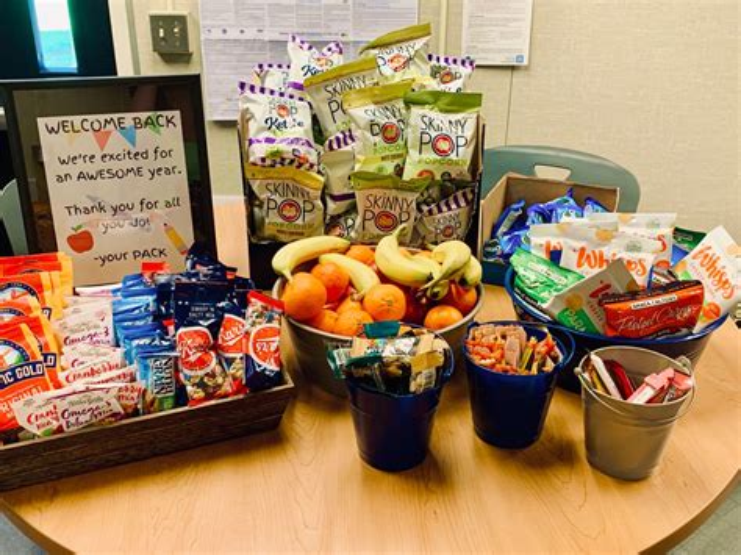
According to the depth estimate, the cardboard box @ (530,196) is 2.14 metres from the camera.
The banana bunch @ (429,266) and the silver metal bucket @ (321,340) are 0.23 metres apart.
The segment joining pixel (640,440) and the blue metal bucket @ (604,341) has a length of 0.18 metres.
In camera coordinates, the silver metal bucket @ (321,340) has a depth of 1.58 metres.
